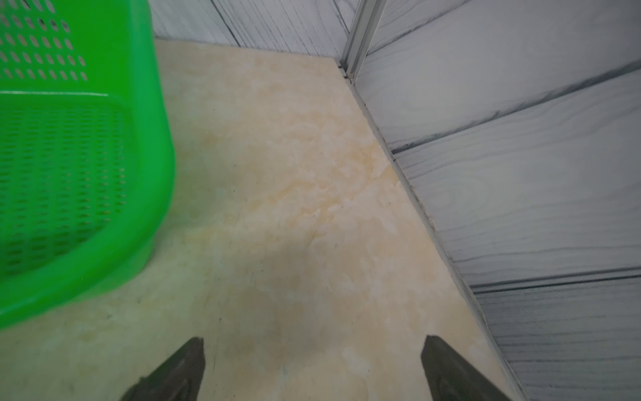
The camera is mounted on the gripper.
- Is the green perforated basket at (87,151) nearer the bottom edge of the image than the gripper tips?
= no
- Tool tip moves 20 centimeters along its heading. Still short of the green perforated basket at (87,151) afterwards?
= no
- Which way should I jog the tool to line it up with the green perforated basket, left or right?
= left
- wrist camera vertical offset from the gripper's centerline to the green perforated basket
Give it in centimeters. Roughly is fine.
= up 5
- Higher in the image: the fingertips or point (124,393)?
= the fingertips
